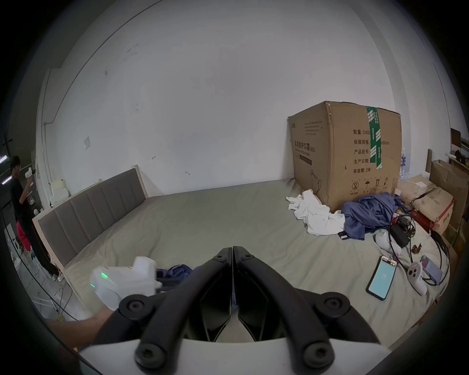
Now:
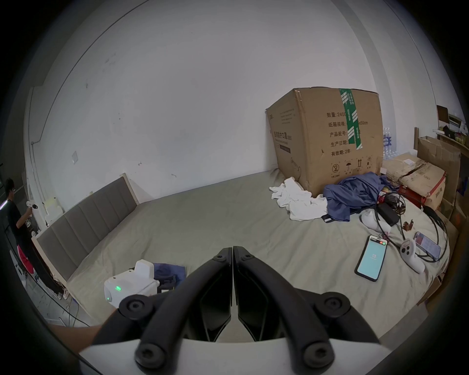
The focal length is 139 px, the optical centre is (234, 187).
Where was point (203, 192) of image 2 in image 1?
[216, 194]
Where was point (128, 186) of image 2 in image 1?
[138, 178]
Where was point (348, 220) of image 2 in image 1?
[363, 238]
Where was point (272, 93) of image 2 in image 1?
[296, 102]
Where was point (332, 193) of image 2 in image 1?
[350, 211]
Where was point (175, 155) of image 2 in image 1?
[192, 153]
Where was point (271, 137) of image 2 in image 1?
[290, 146]
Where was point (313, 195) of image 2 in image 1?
[331, 211]
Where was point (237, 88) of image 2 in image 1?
[261, 92]
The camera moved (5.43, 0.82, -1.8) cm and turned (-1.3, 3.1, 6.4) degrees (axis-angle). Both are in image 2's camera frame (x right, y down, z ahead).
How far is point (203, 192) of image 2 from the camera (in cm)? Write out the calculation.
Match in image 1: (216, 194)
Lens distortion: small
Corrected for the turn = (216, 194) rotated by (1.3, -3.1, -6.4) degrees = (209, 193)
Shift in x = 209 - 203 = 6 px, too small to triangulate
Depth by eye: about 106.8 cm
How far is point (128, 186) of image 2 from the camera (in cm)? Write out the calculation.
Match in image 1: (138, 178)
Lens distortion: too large to triangulate
Depth by eye: about 121.4 cm
